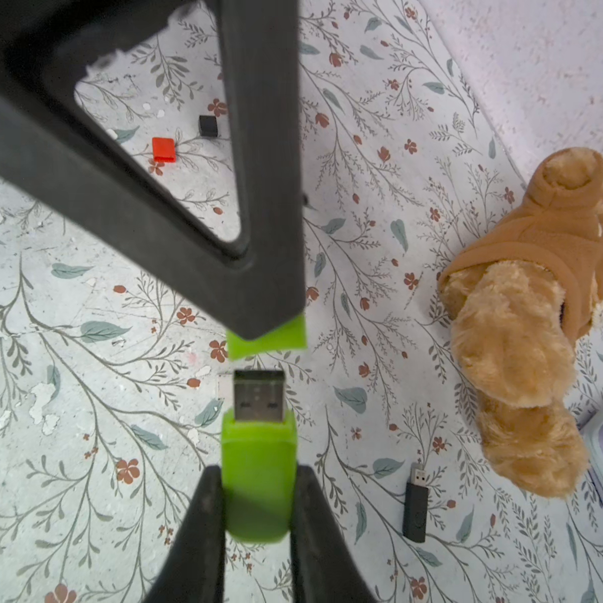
If a tool sweeps the red cap seen at (x=163, y=148) rightward in the camera image, does the red cap seen at (x=163, y=148) get closer to the bare metal plug?
[1] no [2] yes
Answer: [2] yes
Scanning the image column by column from left to right, which do you reach first, the red cap seen at (x=163, y=148) or the lime-green usb drive?
[1] the lime-green usb drive [2] the red cap
Answer: [2] the red cap
If the lens is focused on the lime-green usb drive, should I tell the photographer to turn the focus nearer or farther to sharpen the red cap seen at (x=163, y=148)?
[1] nearer [2] farther
Answer: [2] farther
First claim: the lime-green usb drive is nearer the camera than the red cap seen at (x=163, y=148). Second claim: the red cap seen at (x=163, y=148) is nearer the camera than the lime-green usb drive. Which is false, the second claim or the first claim?
[1] the second claim [2] the first claim
Answer: [1] the second claim
